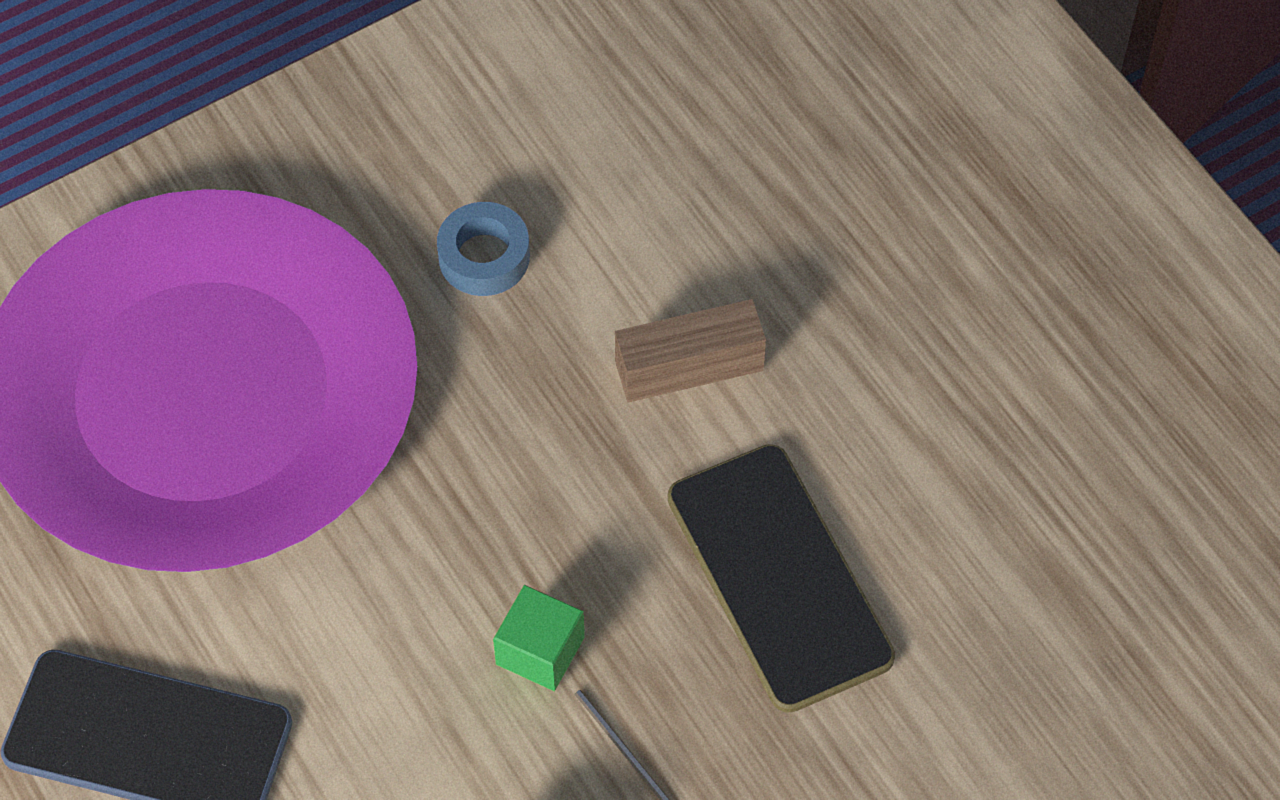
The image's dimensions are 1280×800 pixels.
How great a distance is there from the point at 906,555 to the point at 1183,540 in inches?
6.18

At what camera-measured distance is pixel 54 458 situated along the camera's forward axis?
5.228 feet

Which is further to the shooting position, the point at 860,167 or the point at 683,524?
the point at 860,167

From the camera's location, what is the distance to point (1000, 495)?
5.225 ft

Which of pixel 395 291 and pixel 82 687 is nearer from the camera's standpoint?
pixel 82 687

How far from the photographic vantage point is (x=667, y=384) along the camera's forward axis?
1616 millimetres

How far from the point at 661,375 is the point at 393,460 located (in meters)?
0.16

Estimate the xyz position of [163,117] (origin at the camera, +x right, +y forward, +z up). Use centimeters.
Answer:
(-42.5, 249.1, 25.2)

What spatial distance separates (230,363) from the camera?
1631mm

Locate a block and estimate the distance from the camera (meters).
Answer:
(690,350), 1.597 meters

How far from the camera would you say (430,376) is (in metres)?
1.63

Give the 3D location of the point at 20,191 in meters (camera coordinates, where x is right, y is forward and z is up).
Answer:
(-0.544, 2.453, 0.183)

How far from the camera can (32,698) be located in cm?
152.3

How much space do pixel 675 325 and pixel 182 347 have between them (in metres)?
0.29

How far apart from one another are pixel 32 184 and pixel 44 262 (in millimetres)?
840

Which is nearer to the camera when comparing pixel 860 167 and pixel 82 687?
pixel 82 687

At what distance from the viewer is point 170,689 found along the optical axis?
5.006ft

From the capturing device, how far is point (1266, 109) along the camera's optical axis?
2493mm
